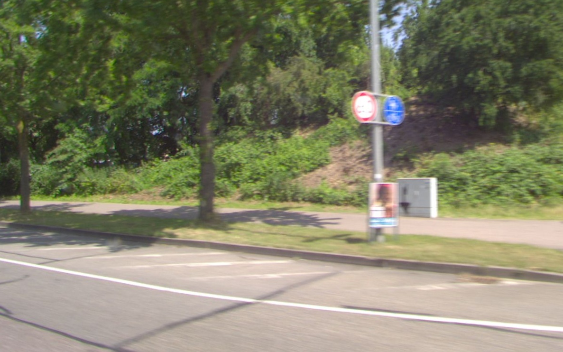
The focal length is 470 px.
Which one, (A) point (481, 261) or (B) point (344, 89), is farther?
(B) point (344, 89)

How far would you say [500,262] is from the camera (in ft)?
23.0

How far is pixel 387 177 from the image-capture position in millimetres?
18780

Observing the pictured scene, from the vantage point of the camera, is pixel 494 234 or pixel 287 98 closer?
pixel 494 234

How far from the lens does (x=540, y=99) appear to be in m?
17.7

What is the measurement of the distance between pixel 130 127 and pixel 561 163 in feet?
81.0

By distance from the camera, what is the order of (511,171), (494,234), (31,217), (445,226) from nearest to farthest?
(494,234), (445,226), (511,171), (31,217)

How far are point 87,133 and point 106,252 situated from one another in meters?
20.7

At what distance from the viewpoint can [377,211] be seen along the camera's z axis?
9.30 meters

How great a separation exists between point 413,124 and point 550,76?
20.5 ft

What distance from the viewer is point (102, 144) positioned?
92.6ft

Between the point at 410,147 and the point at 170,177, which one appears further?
the point at 170,177

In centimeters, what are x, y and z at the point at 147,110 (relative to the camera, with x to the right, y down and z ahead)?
(-760, -366, 2830)

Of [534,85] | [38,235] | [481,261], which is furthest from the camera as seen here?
[534,85]

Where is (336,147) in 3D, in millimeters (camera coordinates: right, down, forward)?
(2660, -1334, 22185)

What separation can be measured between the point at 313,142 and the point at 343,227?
10.9 metres

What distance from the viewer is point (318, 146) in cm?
2162

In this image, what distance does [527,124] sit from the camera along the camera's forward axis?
1955 centimetres

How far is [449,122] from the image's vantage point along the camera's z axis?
68.7 ft

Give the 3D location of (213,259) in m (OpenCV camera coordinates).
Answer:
(-1.24, 1.49, 8.91)

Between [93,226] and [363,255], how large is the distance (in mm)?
8925

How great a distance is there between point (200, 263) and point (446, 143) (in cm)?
1415

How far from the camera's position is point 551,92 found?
59.1 feet
